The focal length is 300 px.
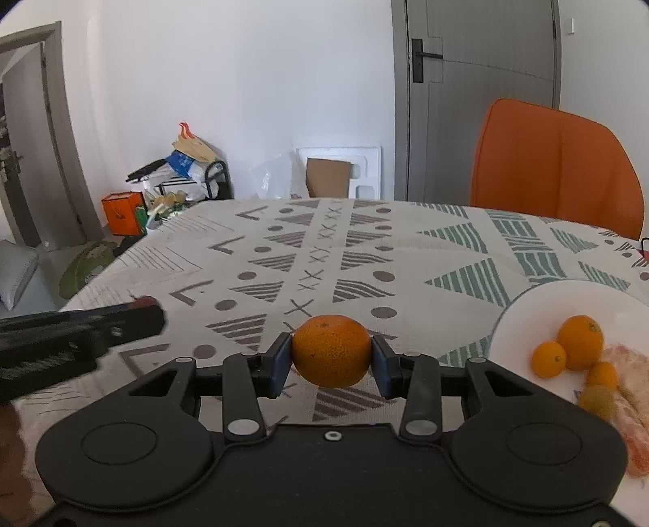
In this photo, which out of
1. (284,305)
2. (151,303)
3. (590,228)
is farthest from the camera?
(590,228)

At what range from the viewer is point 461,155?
4.517ft

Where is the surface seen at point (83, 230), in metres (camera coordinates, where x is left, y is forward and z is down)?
(2.219, 1.991, -0.340)

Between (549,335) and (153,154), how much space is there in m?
2.266

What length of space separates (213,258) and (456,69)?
57.19 inches

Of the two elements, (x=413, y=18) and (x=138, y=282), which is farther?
(x=413, y=18)

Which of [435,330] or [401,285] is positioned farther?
[401,285]

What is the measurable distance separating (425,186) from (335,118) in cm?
59.3

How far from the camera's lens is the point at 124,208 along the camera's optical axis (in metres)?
1.882

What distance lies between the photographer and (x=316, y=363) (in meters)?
0.121

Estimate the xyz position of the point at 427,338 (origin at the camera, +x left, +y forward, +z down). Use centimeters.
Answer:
(-6.5, 19.8, 4.8)

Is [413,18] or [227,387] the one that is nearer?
[227,387]

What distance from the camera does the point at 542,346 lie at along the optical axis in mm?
154

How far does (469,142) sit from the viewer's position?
4.363 ft

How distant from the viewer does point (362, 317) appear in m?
0.217

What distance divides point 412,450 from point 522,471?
22 millimetres

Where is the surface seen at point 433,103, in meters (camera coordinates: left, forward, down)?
(-0.488, 1.270, -0.807)

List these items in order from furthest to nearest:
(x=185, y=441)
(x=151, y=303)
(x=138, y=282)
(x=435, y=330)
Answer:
1. (x=138, y=282)
2. (x=435, y=330)
3. (x=151, y=303)
4. (x=185, y=441)

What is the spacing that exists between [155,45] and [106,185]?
4.178ft

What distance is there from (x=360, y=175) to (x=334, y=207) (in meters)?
1.247

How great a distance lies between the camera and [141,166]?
1.807 m

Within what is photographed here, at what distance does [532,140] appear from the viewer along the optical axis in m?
0.495

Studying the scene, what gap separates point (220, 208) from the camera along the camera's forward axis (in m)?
0.426
